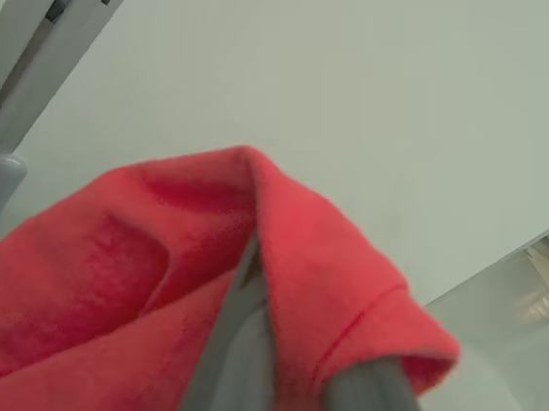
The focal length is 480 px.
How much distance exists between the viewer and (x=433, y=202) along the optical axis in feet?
2.635

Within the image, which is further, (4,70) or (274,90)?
(274,90)

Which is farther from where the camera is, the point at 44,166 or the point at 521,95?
the point at 521,95

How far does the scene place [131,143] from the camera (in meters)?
0.569

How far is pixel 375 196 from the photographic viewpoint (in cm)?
75.3

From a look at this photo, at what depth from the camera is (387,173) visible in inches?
28.21

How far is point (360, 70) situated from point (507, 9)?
185mm

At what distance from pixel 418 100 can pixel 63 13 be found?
16.97 inches

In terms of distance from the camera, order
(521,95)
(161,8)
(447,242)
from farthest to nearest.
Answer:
(447,242), (521,95), (161,8)

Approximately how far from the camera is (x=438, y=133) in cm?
67.1

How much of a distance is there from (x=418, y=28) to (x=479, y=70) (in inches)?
4.97

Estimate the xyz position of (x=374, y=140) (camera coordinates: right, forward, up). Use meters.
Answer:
(0.140, 0.656, 0.091)

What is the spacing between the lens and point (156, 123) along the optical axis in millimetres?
553

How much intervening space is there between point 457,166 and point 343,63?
30.6 centimetres

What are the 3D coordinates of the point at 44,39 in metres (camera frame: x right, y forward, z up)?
(-0.224, 0.453, 0.162)

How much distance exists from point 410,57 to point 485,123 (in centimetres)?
19.8

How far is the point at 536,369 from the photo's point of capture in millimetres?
2656

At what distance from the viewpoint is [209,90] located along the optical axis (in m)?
0.534

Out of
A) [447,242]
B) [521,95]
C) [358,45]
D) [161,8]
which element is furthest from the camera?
[447,242]

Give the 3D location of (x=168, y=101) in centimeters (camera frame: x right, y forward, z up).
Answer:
(-12.0, 53.3, 11.8)

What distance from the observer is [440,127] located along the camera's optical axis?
66.3cm

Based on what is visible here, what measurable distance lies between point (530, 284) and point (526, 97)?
342.5 centimetres
